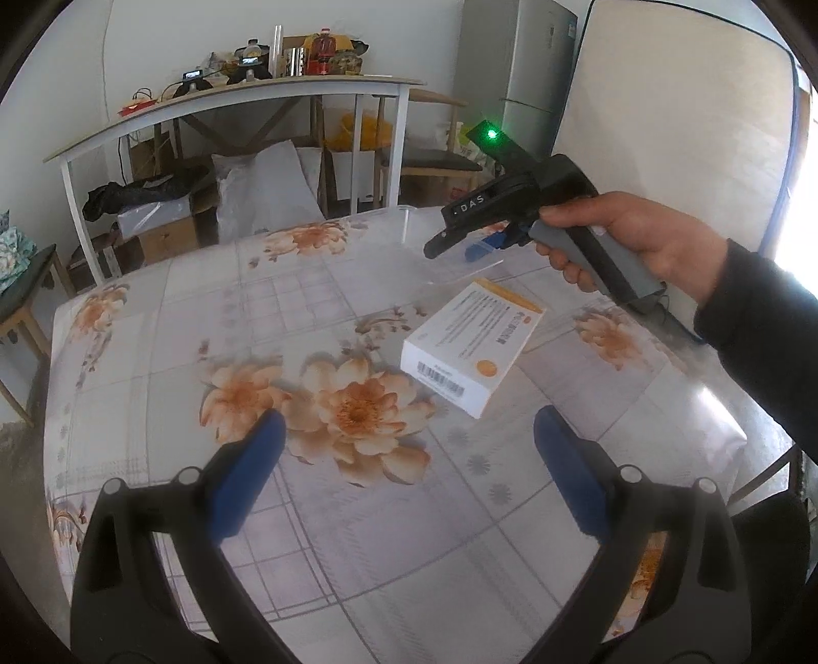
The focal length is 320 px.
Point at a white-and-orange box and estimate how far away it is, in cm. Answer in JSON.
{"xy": [464, 351], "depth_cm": 21.6}
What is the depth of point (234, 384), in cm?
20.8
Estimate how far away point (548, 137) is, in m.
1.769
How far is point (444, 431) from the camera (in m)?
0.203
